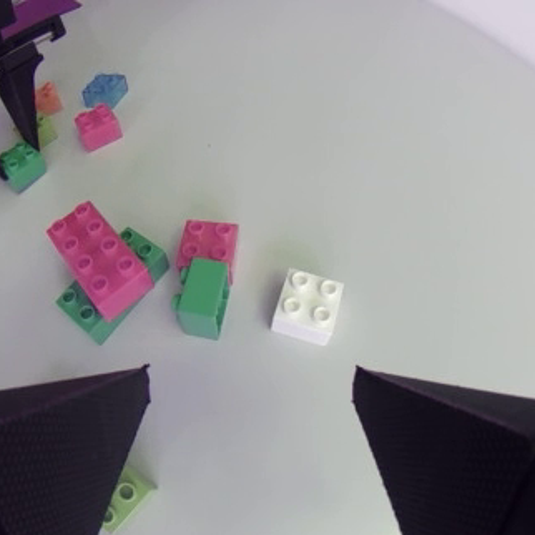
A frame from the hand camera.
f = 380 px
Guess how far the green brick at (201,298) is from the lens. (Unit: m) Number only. 0.182
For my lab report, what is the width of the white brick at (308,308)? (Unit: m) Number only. 0.031
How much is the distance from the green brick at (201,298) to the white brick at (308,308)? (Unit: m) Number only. 0.055
